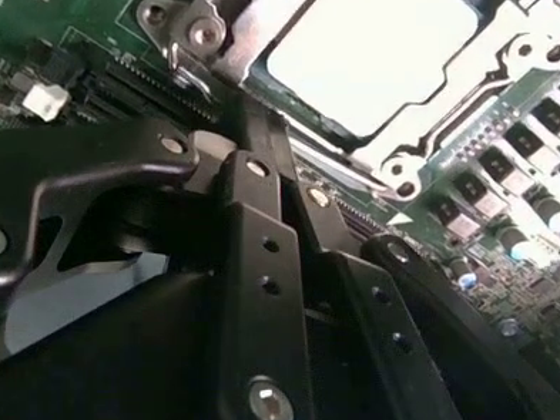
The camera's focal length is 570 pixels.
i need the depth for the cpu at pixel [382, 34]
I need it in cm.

14.4 cm from the camera.

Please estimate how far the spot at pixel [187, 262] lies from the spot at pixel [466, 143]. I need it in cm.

I get 10.8 cm.

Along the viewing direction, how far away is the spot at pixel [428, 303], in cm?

Looks like 11.1 cm.

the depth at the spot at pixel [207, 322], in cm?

Approximately 7.9 cm.

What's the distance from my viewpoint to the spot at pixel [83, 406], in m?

Approximately 0.061 m.

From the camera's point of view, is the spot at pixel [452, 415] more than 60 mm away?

yes

